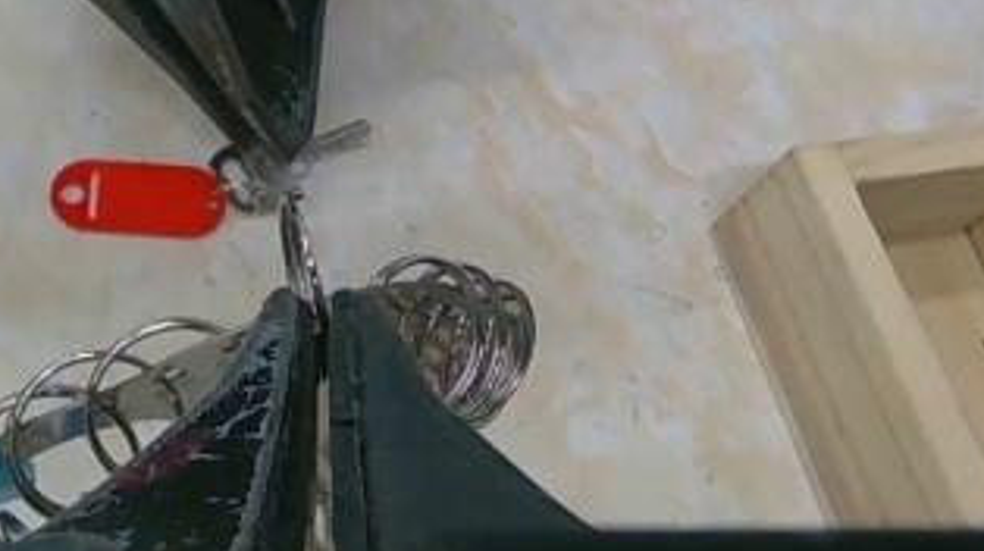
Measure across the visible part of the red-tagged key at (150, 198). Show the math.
Actual span ≈ 4.8 cm
Edge pixels: (51, 192), (226, 203)
Span in the image = √((226 − 51)² + (203 − 192)²) = 175 px
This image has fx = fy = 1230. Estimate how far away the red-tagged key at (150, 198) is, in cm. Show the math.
Distance from the camera = focal length × actual span ÷ span in the image = 1230 × 4.8 ÷ 175 = 33.7 cm
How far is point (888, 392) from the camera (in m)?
0.320
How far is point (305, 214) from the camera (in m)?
0.357
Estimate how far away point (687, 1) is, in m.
0.442
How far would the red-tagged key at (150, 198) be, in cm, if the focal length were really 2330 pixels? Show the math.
Distance from the camera = focal length × actual span ÷ span in the image = 2330 × 4.8 ÷ 175 = 63.9 cm
